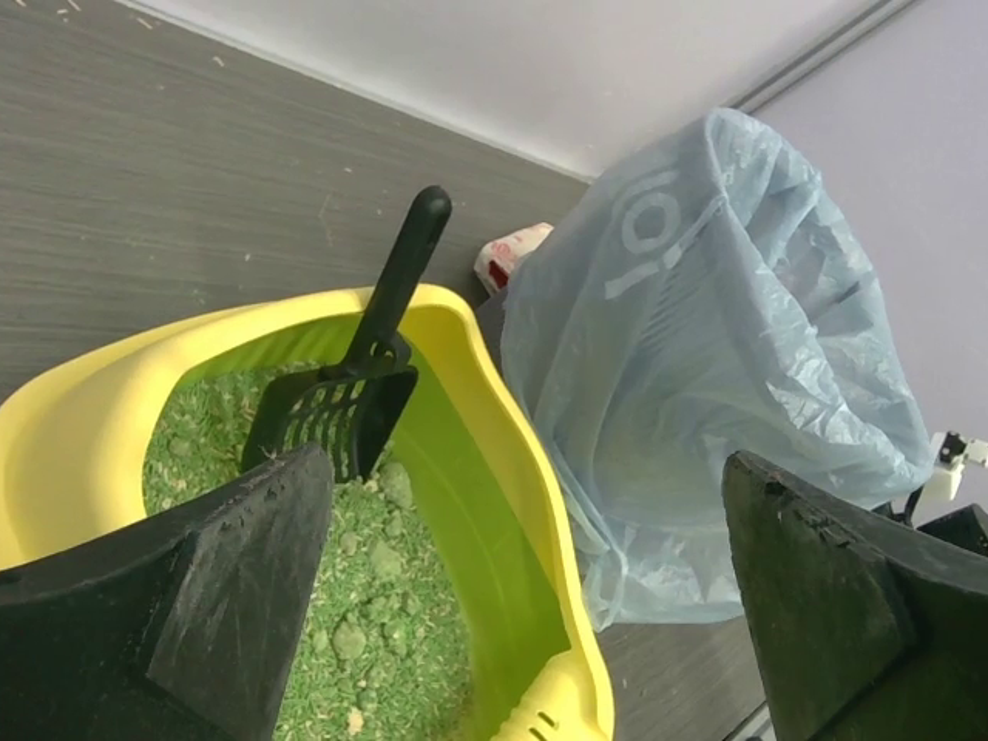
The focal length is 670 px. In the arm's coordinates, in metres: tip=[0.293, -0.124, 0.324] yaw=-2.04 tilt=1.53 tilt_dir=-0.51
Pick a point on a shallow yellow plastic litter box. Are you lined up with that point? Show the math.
Shallow yellow plastic litter box: at (51, 485)
Where the gripper would land if lowered straight down: (98, 680)
Gap right in the image ≈ -0.065 m
Gap up in the image ≈ 0.040 m
Image right, in the arm's axes = (cos(yaw), sin(yaw)) = (cos(-2.04), sin(-2.04)) = (-0.452, -0.892)
Image up, in the arm's axes = (-sin(yaw), cos(yaw)) = (0.892, -0.452)
Move = gap right × image right + gap up × image up = -0.065 × (-0.452, -0.892) + 0.040 × (0.892, -0.452) = (0.065, 0.040) m
Goal = tip + move = (0.293, -0.124) + (0.065, 0.040) = (0.358, -0.084) m
Distance to move = √(0.065² + 0.040²) = 0.076 m
Lined up (within 0.02 m)? 0.076 ≥ 0.02, so no
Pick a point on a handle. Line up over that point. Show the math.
Handle: at (428, 212)
Where the gripper would land if lowered straight down: (98, 680)
Gap right in the image ≈ 0.021 m
Gap up in the image ≈ 0.183 m
Image right, in the arm's axes = (cos(yaw), sin(yaw)) = (cos(-2.04), sin(-2.04)) = (-0.452, -0.892)
Image up, in the arm's axes = (-sin(yaw), cos(yaw)) = (0.892, -0.452)
Move = gap right × image right + gap up × image up = 0.021 × (-0.452, -0.892) + 0.183 × (0.892, -0.452) = (0.154, -0.101) m
Goal = tip + move = (0.293, -0.124) + (0.154, -0.101) = (0.447, -0.225) m
Distance to move = √(0.154² + (-0.101)²) = 0.184 m
Already lined up (within 0.02 m)? 0.184 ≥ 0.02, so no
